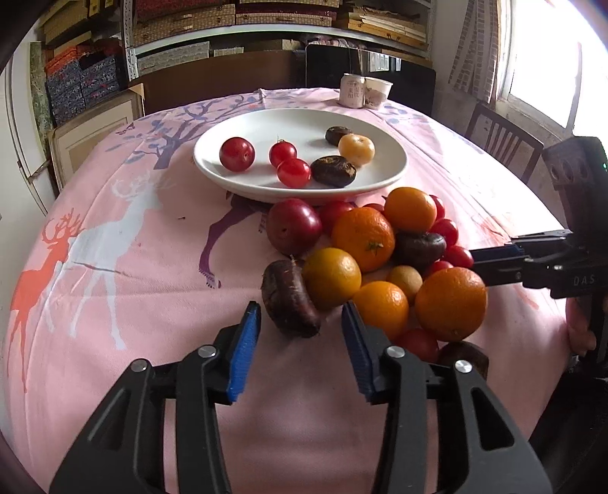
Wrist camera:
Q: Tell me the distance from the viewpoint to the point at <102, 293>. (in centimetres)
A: I'd estimate 13.8 centimetres.
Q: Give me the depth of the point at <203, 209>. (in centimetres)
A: The point at <203, 209> sits about 21.2 centimetres away.
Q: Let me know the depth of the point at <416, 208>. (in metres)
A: Around 0.149 metres.
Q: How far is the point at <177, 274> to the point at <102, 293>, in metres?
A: ~0.074 metres
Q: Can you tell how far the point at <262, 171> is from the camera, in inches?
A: Somewhere near 9.7 inches.
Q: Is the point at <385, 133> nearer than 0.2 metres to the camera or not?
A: no
